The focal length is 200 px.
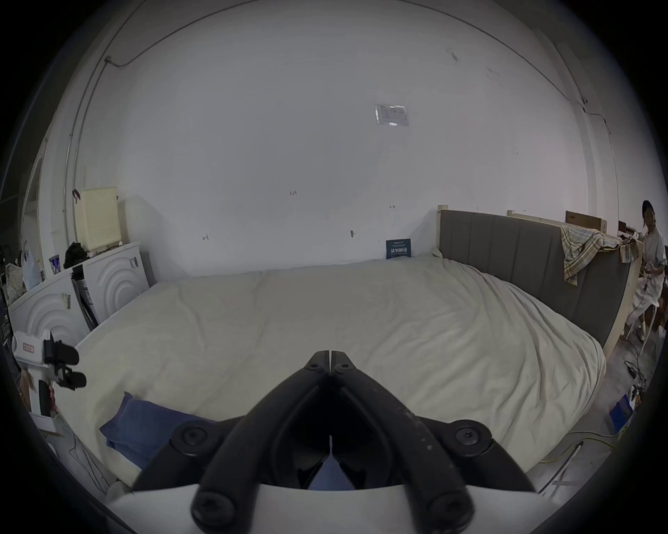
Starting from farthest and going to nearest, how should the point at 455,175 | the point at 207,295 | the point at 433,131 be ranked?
the point at 455,175
the point at 433,131
the point at 207,295

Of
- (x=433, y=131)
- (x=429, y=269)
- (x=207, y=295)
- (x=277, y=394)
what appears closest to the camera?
(x=277, y=394)

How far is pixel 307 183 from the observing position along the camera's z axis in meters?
1.105

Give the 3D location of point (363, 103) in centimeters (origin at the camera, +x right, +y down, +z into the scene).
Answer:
(18.4, -105.2, 97.0)

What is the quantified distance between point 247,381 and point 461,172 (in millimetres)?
1655

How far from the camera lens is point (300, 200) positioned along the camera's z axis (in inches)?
44.51

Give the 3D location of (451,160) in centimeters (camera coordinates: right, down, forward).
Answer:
(82.7, -76.3, 110.7)

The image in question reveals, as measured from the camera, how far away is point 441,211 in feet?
3.624

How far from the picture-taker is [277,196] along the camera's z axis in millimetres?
1113

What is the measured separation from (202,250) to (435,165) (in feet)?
5.552

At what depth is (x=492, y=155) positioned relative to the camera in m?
1.093

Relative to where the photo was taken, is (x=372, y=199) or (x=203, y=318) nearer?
(x=203, y=318)

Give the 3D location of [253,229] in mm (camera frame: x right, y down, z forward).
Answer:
(-505, -236, 1155)

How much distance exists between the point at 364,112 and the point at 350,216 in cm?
69.8

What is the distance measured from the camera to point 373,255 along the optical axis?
1.261 metres

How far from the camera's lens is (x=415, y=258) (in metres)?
1.162

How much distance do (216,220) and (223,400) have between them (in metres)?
1.127

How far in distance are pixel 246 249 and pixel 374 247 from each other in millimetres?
828

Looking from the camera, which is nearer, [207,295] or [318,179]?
[207,295]

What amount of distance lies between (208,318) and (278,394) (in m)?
0.726

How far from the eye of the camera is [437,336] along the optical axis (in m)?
0.464

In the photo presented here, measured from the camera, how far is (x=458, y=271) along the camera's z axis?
839mm

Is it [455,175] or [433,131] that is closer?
[433,131]
